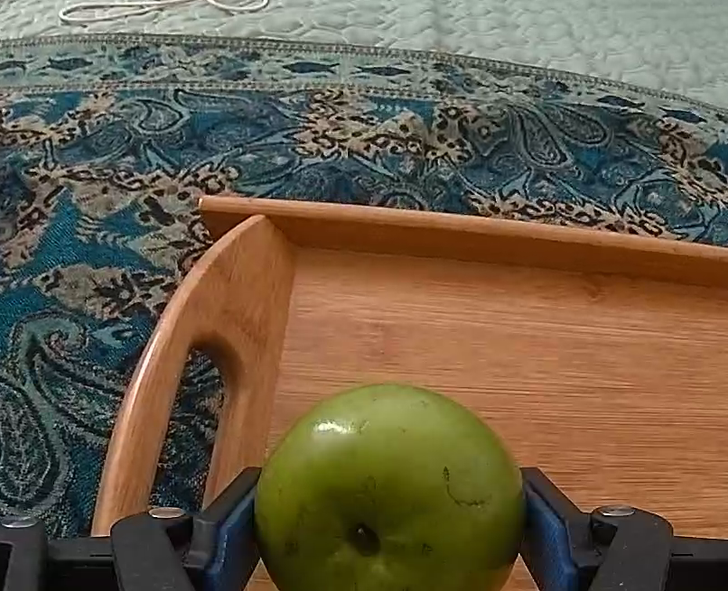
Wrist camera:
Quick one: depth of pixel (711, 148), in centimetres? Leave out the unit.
39.9
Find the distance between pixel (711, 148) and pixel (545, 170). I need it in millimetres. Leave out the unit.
133
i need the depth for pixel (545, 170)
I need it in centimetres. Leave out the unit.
37.0
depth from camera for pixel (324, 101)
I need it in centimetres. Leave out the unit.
40.8
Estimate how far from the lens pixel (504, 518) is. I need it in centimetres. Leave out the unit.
11.7
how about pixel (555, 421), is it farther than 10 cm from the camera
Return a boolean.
true
